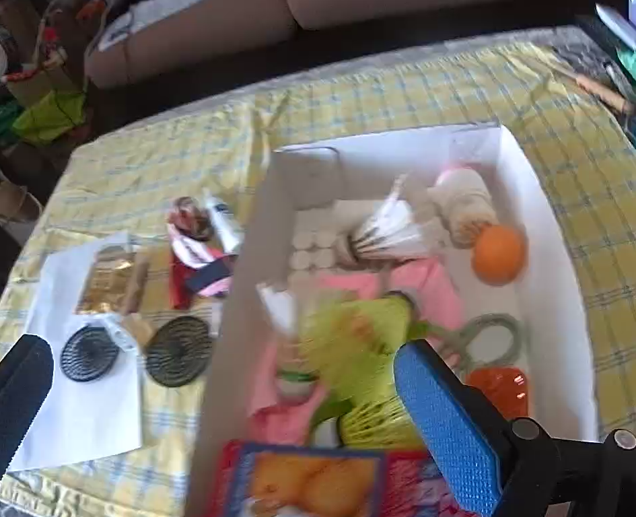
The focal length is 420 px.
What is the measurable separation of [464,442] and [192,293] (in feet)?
0.99

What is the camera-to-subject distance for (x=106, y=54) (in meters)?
0.92

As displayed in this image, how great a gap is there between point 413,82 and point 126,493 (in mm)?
509

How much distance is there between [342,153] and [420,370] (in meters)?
0.25

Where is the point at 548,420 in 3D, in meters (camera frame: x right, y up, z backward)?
(0.143, -0.097, -0.208)

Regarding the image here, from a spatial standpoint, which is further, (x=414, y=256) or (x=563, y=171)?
(x=563, y=171)

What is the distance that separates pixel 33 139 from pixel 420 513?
150.7 centimetres

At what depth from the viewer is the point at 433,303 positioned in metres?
0.27

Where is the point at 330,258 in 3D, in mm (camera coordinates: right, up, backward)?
(10, 0, -330)

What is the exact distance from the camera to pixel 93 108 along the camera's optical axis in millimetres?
1153

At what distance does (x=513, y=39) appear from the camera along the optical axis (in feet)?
1.56

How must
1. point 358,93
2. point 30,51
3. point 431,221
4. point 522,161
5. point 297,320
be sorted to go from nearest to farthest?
point 297,320
point 522,161
point 431,221
point 358,93
point 30,51

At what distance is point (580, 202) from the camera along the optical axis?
1.021ft

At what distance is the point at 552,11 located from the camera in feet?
2.67

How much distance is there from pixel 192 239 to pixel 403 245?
185 millimetres

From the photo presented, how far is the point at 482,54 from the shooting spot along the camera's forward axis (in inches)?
18.45

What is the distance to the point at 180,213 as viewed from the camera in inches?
15.04

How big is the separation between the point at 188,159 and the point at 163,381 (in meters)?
0.28

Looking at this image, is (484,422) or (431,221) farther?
(431,221)

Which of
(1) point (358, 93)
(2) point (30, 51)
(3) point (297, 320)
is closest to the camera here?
(3) point (297, 320)

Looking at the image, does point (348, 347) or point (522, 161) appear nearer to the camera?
point (348, 347)

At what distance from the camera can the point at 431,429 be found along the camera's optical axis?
96 mm

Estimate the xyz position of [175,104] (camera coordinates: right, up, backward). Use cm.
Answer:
(-37.5, 41.6, -101.5)
